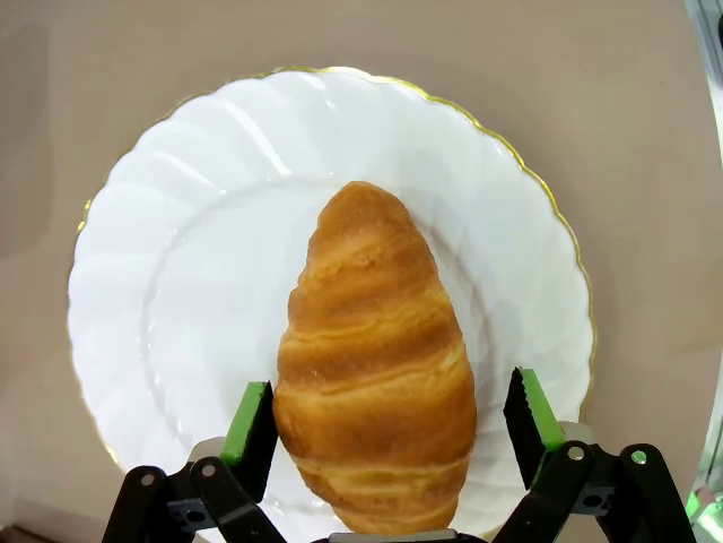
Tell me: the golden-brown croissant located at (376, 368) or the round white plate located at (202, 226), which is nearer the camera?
the golden-brown croissant
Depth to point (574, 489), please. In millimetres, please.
about 76 millimetres
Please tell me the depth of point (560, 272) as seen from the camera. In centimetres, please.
about 13 centimetres
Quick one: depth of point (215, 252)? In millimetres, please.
about 150 millimetres
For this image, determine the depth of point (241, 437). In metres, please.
about 0.11 metres
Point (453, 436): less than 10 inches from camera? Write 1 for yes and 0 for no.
1
